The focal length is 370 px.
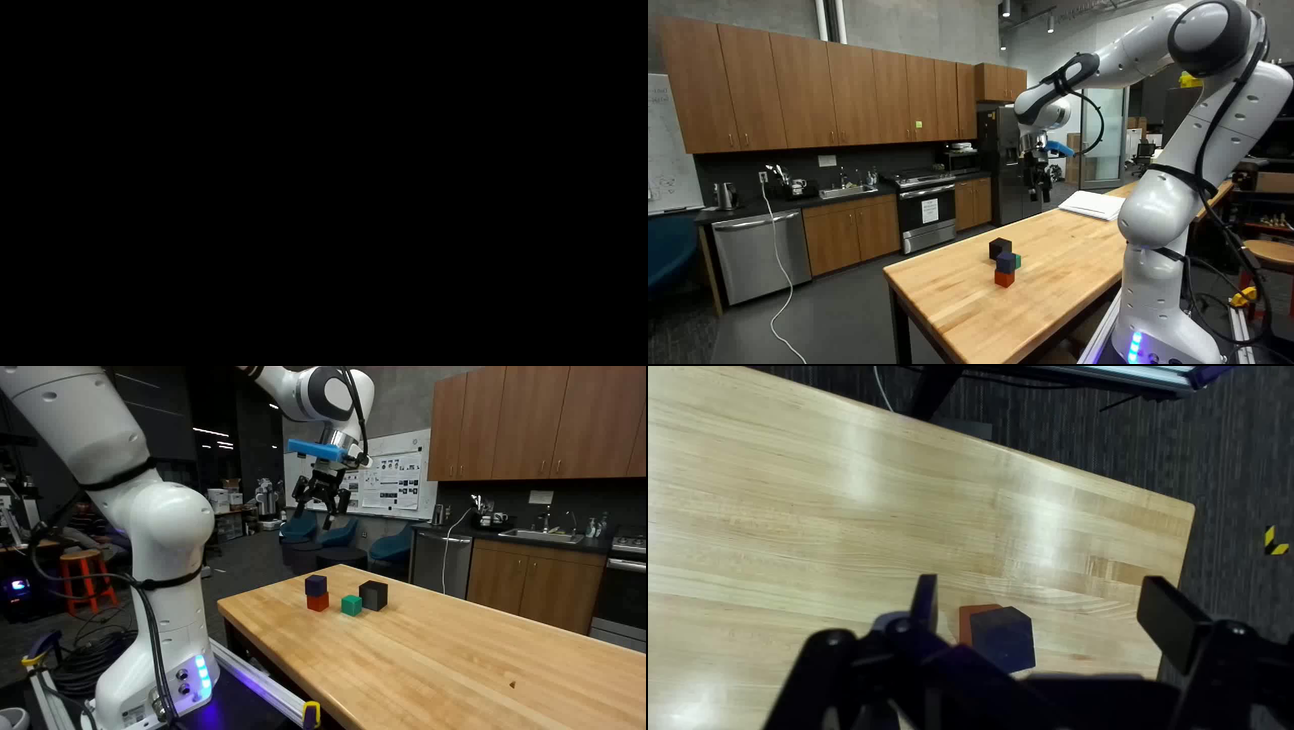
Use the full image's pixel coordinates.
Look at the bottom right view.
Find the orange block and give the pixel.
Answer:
(965, 624)

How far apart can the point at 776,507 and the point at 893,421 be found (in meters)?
0.15

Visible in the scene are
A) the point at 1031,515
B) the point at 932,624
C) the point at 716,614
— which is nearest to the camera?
the point at 932,624

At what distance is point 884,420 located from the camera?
1.328 feet

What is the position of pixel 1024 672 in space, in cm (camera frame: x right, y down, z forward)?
(6.6, 15.5, 46.5)

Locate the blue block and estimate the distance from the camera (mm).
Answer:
(1003,640), 358 mm

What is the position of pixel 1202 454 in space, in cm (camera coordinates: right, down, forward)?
(107.4, -43.4, 171.8)

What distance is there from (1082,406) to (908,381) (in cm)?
72.5

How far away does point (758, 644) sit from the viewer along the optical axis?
38.9 centimetres

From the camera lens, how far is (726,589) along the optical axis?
1.239 ft

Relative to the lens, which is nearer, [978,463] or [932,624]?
[932,624]

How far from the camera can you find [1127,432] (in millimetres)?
1605

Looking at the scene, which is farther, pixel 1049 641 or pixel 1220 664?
pixel 1049 641

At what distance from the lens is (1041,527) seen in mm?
464

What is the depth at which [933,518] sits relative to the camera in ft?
1.40

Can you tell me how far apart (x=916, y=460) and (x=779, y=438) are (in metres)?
0.14

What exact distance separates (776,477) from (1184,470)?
1.79 meters

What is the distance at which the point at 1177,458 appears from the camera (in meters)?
1.69

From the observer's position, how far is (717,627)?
14.87 inches
